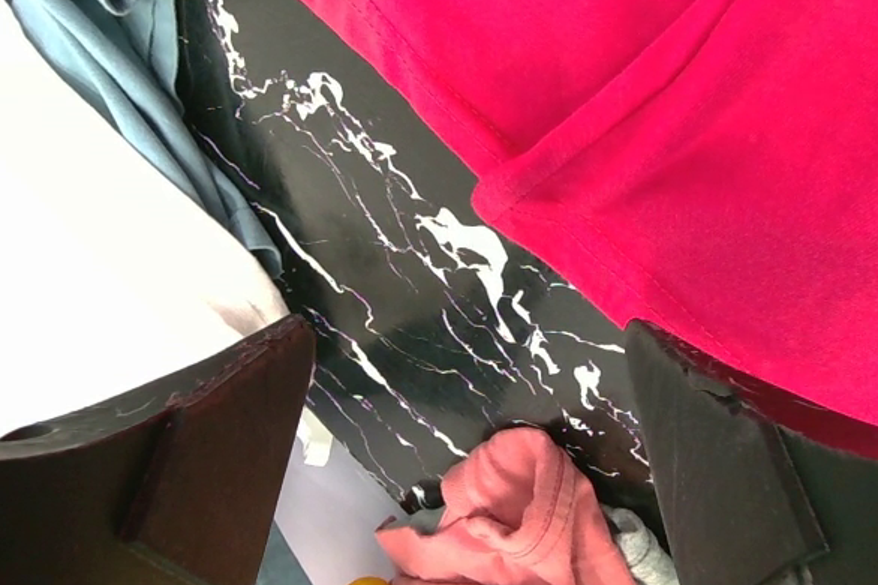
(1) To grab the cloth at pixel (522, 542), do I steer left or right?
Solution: right
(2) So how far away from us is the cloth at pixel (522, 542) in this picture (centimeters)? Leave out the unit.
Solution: 21.3
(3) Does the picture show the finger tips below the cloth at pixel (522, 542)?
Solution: no
